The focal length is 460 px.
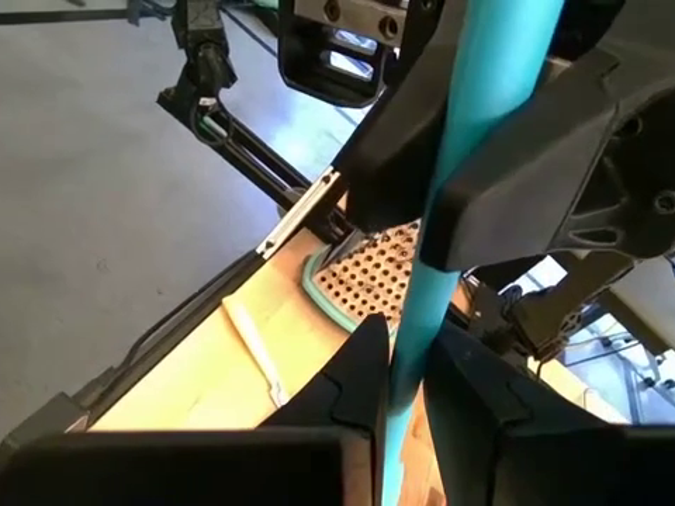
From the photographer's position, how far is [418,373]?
0.301ft

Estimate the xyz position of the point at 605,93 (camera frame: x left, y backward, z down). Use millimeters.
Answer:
(-42, -69, -25)

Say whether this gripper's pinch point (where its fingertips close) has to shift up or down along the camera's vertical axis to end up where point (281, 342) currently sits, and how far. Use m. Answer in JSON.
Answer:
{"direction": "down", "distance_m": 0.084}

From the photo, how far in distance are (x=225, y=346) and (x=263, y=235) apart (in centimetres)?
135.3

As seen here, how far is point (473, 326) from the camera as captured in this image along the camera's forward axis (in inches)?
28.19

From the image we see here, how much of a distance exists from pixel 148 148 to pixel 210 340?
4.857 ft

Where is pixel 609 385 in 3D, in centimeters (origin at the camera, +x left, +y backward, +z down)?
(-165.2, -265.6, 80.8)

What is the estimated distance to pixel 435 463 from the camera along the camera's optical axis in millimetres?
537

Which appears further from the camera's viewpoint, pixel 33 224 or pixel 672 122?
pixel 33 224

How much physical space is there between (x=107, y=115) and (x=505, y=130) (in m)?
1.957

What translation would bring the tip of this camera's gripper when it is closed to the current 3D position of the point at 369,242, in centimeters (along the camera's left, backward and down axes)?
(-2.2, -44.1, -3.1)

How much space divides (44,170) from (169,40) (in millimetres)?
1170

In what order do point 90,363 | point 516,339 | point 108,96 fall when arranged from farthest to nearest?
1. point 108,96
2. point 90,363
3. point 516,339

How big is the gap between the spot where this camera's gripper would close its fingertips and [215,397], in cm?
38.4

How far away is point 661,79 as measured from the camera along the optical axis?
72mm

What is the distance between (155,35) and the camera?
2.252 metres

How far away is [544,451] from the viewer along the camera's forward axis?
0.047 metres

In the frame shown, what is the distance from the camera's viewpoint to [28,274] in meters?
1.247

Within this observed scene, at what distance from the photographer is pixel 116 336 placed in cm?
127.5

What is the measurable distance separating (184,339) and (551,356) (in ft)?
1.582

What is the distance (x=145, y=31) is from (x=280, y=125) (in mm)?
762

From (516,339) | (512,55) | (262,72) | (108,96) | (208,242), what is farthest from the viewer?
(262,72)

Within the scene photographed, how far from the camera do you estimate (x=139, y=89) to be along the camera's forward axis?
1.938 meters

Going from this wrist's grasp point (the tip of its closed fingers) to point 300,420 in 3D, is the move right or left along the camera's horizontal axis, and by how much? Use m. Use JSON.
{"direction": "left", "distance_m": 0.022}

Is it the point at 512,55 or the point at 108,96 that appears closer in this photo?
the point at 512,55

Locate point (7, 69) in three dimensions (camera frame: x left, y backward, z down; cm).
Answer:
(113.1, -162.5, -63.0)

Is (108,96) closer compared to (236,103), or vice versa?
(108,96)
